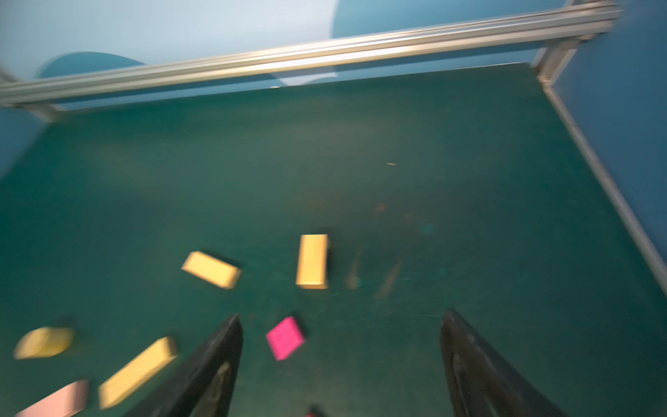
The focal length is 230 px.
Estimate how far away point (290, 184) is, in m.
0.394
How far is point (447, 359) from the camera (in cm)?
9.1
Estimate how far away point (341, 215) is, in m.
0.352
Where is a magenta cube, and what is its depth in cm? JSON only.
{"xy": [286, 339], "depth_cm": 27.1}
